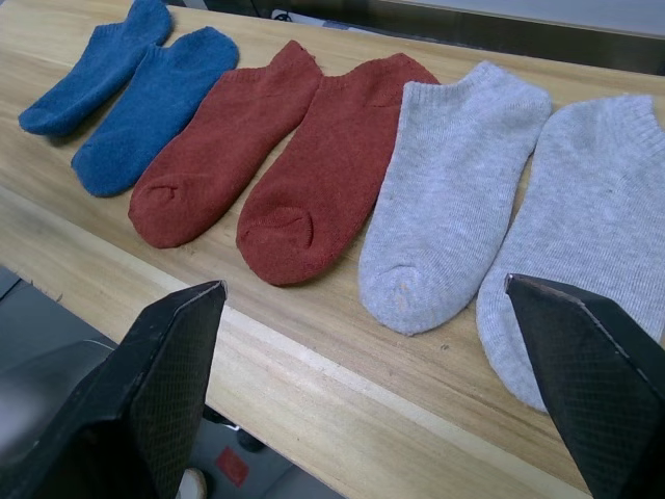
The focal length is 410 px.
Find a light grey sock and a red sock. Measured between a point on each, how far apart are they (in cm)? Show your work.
Light grey sock: pixel (468, 134), depth ≈ 24.4 cm
Red sock: pixel (310, 203), depth ≈ 25.0 cm
Difference in the image plane ≈ 10.4 cm
Depth difference = 25.0 - 24.4 = 0.6 cm
Distance = sqrt(difference in the image plane^2 + depth difference^2) = sqrt(10.4^2 + 0.6^2) = 10.4 cm
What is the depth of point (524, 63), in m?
0.263
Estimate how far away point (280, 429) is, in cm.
21.2
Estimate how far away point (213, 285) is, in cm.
9.8
